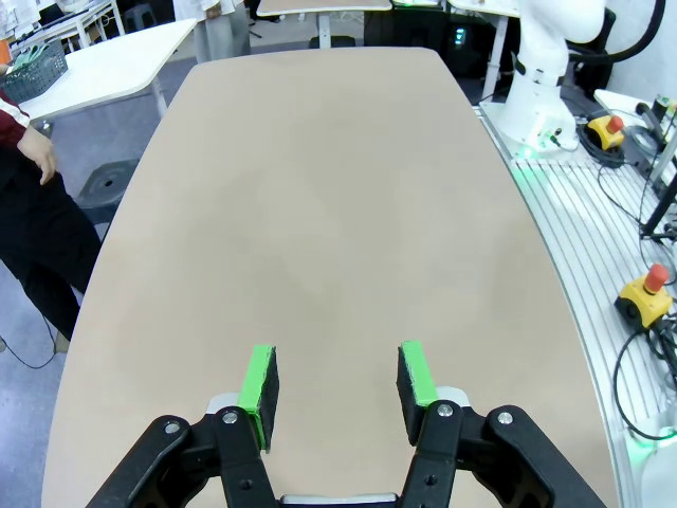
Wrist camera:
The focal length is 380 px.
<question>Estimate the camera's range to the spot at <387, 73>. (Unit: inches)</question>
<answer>29.1 in</answer>
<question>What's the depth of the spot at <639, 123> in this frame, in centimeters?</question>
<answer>82.4 cm</answer>
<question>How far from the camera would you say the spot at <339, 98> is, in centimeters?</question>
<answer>67.3 cm</answer>
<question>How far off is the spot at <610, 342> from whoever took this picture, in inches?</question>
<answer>19.9 in</answer>
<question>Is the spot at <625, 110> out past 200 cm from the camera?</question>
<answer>Nope</answer>
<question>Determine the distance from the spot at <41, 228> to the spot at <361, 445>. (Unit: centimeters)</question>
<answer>86.1 cm</answer>
